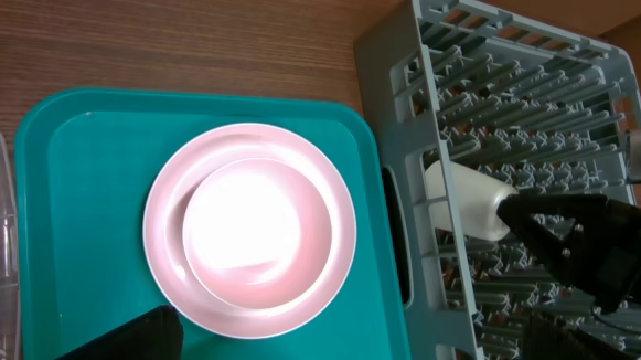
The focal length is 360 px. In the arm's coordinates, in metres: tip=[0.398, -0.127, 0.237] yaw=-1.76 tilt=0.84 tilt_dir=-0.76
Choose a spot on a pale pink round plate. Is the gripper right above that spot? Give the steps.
Pale pink round plate: at (263, 231)
Spot straight below the gripper: (205, 293)
Gap right in the image ≈ 0.045 m
Gap up in the image ≈ 0.053 m
Image right, in the arm's axes = (cos(yaw), sin(yaw)) = (cos(-1.76), sin(-1.76)) = (-0.188, -0.982)
Image up, in the arm's axes = (-sin(yaw), cos(yaw)) = (0.982, -0.188)
Move = gap right · image right + gap up · image up = 0.045 · (-0.188, -0.982) + 0.053 · (0.982, -0.188) = (0.044, -0.054) m
Target = tip + move = (0.398, -0.127) + (0.044, -0.054) = (0.442, -0.181) m
Distance to move = √(0.044² + (-0.054)²) = 0.070 m
Lined up (within 0.02 m)? 0.070 ≥ 0.02, so no
